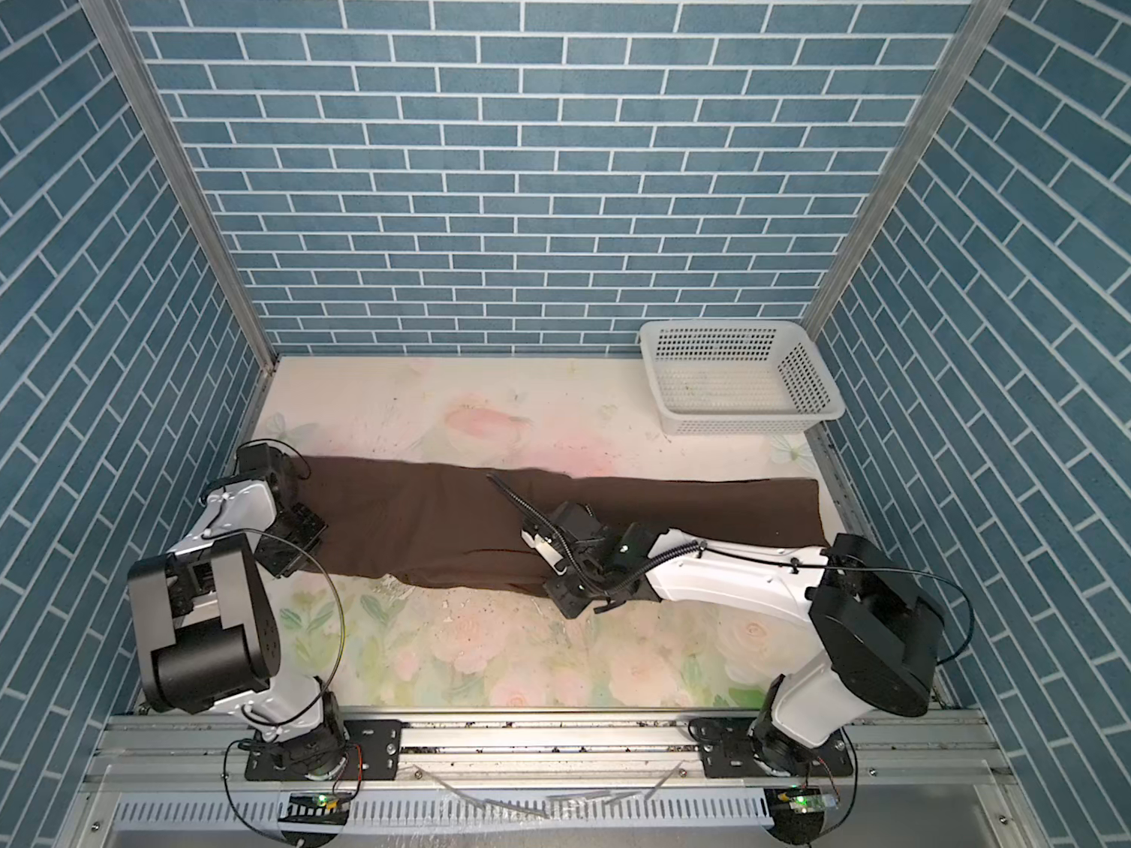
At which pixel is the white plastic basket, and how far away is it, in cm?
(733, 377), 120.2 cm
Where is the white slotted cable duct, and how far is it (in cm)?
(657, 810), 71.5 cm
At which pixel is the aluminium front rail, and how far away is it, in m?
(579, 756), 0.761 m
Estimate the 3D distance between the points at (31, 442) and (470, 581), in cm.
59.9
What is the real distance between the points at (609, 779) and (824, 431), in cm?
81.9
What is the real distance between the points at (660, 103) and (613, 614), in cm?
80.0
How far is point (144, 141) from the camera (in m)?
0.861
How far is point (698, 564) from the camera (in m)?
0.565
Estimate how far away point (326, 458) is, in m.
1.067
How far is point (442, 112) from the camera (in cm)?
86.5
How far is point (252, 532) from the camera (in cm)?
49.1
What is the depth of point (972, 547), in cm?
79.3
